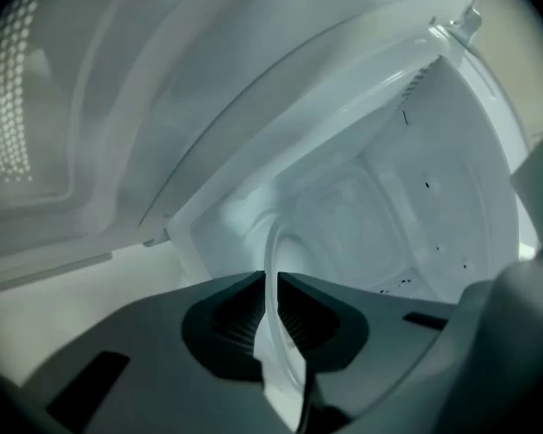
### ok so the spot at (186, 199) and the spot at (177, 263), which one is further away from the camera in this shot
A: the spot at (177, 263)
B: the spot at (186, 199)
A

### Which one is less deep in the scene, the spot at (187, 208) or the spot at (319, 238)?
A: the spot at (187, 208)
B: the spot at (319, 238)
A

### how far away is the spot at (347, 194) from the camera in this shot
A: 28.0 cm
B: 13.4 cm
A

